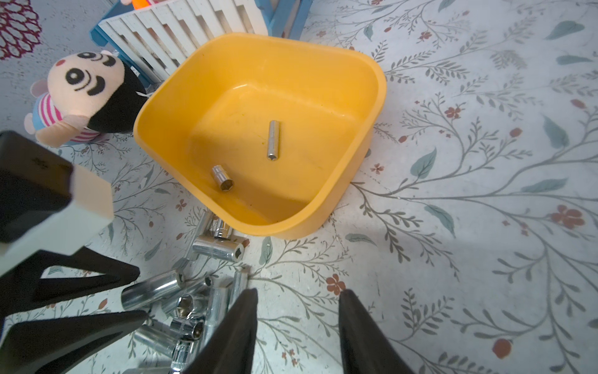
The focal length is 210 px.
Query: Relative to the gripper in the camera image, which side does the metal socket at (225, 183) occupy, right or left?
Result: left
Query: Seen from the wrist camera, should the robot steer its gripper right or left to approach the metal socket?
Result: left
